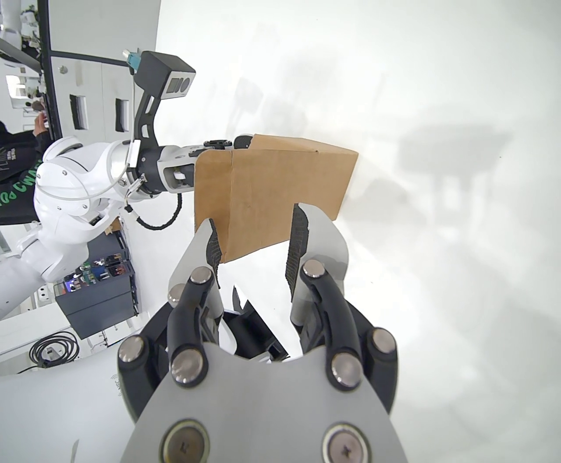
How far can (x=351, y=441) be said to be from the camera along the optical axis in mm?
42

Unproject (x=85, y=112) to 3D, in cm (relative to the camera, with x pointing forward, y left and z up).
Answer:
(65.6, 61.7, 36.8)

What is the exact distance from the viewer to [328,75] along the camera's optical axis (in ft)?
0.728

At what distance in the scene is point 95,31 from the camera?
21.19 inches

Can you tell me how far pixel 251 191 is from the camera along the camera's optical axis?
0.147m

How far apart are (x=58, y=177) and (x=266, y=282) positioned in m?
0.324

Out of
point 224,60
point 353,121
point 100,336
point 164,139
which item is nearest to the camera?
point 353,121

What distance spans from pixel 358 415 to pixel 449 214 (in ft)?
0.646

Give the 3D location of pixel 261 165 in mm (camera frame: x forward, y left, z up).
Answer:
(144, 7, 39)

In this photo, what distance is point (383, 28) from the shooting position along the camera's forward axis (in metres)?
0.176

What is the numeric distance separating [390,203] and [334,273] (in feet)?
0.519

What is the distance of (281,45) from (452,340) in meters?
0.384

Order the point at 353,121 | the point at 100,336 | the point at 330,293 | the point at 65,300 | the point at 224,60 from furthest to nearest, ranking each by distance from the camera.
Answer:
the point at 100,336 → the point at 65,300 → the point at 224,60 → the point at 353,121 → the point at 330,293

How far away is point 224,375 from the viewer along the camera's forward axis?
5.5 centimetres

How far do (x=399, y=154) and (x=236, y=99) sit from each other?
10.12 inches

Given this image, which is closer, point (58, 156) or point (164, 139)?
point (58, 156)

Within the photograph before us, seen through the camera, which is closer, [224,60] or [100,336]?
[224,60]

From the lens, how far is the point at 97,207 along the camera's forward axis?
0.277 meters

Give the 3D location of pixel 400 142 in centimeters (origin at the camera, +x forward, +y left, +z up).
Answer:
(19.1, -12.2, 7.7)

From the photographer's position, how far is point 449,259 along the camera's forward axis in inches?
7.20

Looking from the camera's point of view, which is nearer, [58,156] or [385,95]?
[385,95]

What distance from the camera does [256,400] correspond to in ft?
0.164

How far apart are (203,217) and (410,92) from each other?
0.206 meters
